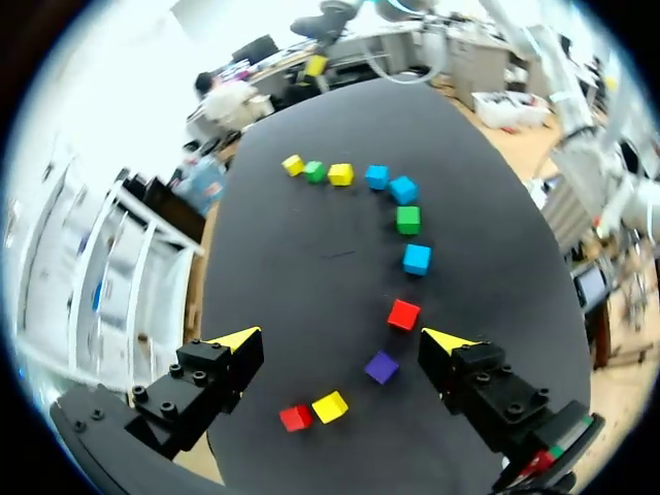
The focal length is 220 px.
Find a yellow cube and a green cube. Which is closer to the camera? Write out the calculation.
Yellow cube: at (328, 407), depth: about 21.7 cm
Green cube: at (408, 222), depth: about 29.4 cm
Comparison: 21.7 < 29.4
Answer: yellow cube
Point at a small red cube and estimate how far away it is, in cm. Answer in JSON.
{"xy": [404, 314], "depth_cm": 24.4}
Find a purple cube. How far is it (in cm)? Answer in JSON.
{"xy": [382, 366], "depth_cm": 22.4}
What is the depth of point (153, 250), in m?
1.39
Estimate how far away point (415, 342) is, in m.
0.25
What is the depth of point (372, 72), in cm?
186.7
